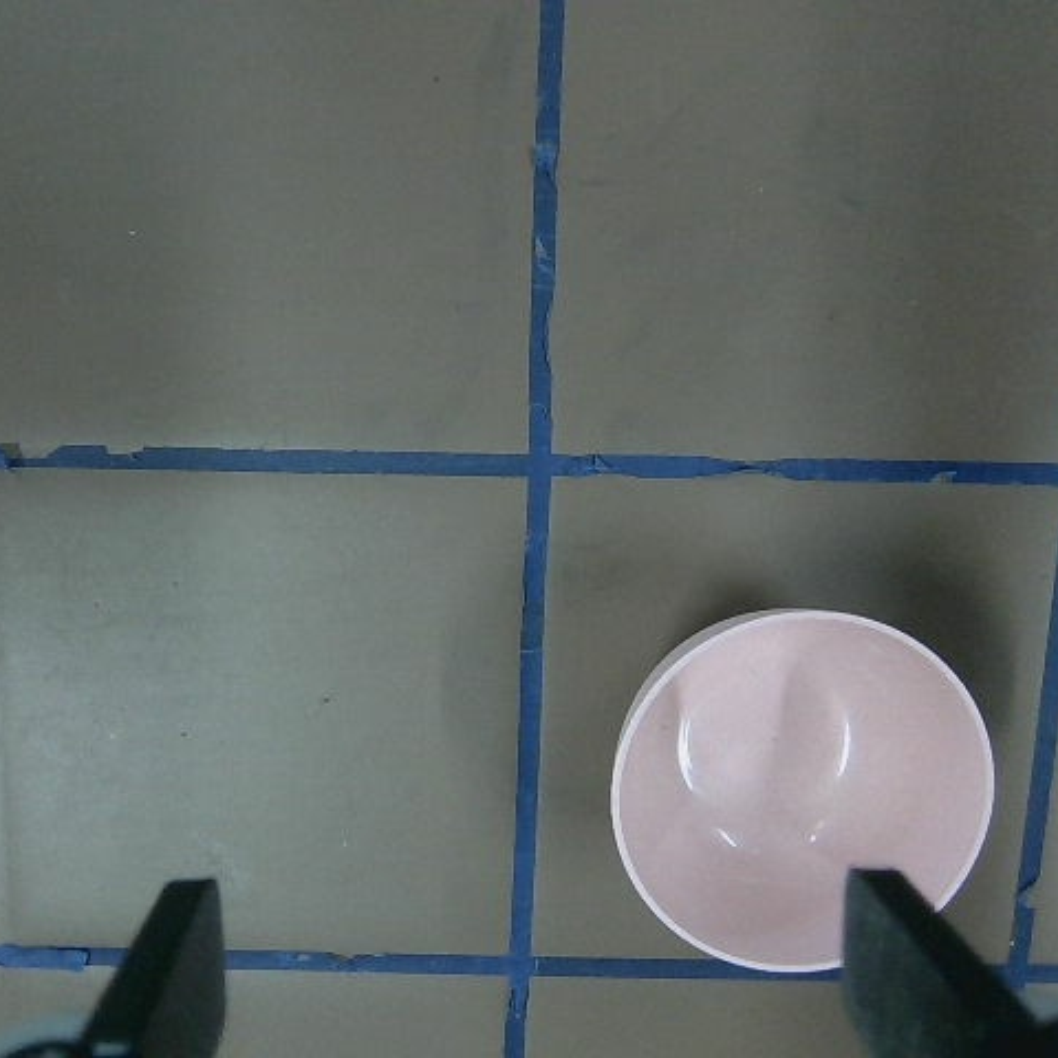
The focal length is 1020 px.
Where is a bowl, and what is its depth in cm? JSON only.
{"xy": [805, 792], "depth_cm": 46.4}
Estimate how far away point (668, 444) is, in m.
0.445
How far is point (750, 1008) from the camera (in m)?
0.488
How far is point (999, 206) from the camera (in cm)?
42.8
